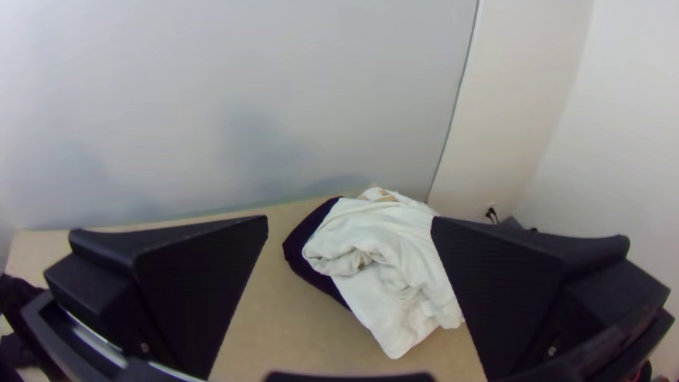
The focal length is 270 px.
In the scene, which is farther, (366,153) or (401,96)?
(366,153)

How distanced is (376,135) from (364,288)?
40.7 centimetres

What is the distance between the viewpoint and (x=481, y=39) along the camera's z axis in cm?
56.0

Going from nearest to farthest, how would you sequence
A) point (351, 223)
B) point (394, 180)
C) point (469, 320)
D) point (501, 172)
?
1. point (469, 320)
2. point (351, 223)
3. point (394, 180)
4. point (501, 172)

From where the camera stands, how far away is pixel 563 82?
87.4cm

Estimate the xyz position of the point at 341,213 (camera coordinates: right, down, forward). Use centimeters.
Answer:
(0.3, 3.5, 42.3)

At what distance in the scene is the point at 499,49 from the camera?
0.605 m

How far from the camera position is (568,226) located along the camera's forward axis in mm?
1158

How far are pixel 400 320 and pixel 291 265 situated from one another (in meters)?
0.222

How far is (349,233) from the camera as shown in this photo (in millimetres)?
374

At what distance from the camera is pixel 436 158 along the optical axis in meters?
0.807

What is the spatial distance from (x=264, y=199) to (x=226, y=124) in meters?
0.220

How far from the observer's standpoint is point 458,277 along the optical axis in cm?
8.4

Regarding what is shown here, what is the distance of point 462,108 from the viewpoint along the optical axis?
703 millimetres

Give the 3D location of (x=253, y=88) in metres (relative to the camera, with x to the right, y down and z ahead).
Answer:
(-0.166, -0.190, 0.458)

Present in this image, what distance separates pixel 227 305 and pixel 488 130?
974 millimetres

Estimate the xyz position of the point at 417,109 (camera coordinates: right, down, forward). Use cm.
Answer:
(20.4, -20.9, 64.6)

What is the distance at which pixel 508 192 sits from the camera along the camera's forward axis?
50.51 inches

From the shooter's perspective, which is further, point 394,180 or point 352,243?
point 394,180

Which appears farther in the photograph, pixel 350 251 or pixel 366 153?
pixel 366 153

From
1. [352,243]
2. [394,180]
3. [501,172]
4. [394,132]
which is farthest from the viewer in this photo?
[501,172]

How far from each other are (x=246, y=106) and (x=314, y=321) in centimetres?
40.9
